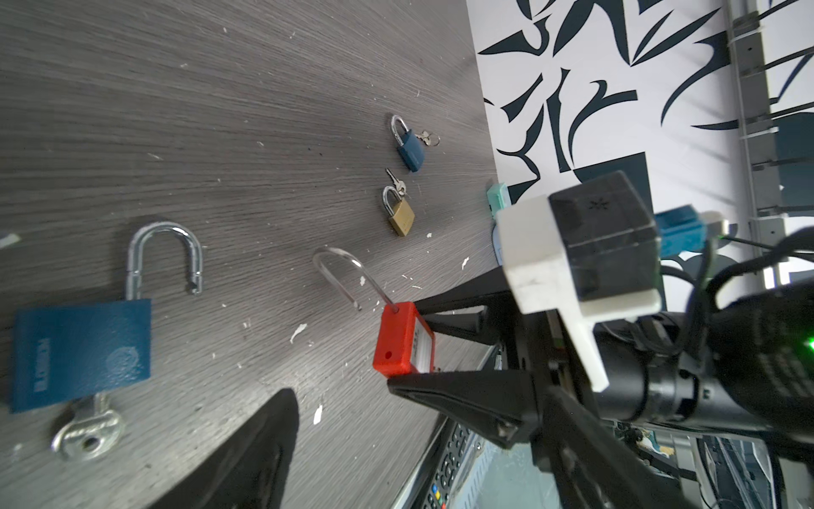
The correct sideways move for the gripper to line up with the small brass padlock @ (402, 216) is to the left.
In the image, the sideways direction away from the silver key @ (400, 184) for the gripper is right.
